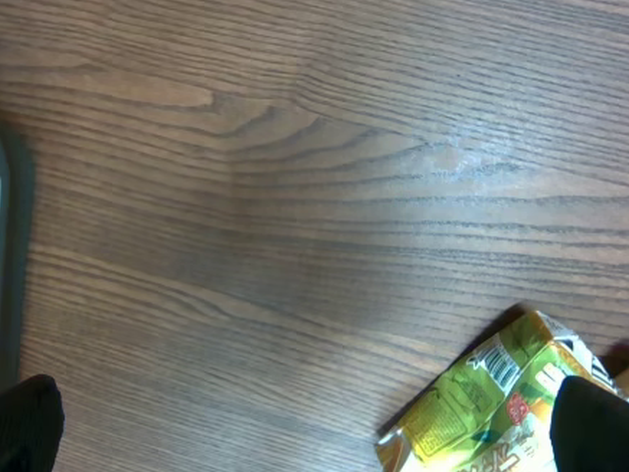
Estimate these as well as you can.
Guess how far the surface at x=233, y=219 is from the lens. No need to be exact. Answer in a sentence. From where the picture was taken, the surface at x=233, y=219 is about 297 millimetres away.
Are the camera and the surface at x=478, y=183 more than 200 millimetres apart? yep
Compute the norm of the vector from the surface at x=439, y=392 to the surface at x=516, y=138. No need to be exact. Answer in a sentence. The distance separating the surface at x=439, y=392 and the surface at x=516, y=138 is roughly 159 millimetres.
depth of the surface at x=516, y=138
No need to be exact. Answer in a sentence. From where the picture was taken, the surface at x=516, y=138 is about 279 millimetres away.
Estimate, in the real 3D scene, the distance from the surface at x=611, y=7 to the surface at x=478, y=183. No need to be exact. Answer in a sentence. The estimated distance from the surface at x=478, y=183 to the surface at x=611, y=7 is 121 millimetres.
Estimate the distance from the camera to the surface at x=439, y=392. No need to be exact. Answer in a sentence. From the lens, the surface at x=439, y=392 is about 289 millimetres away.
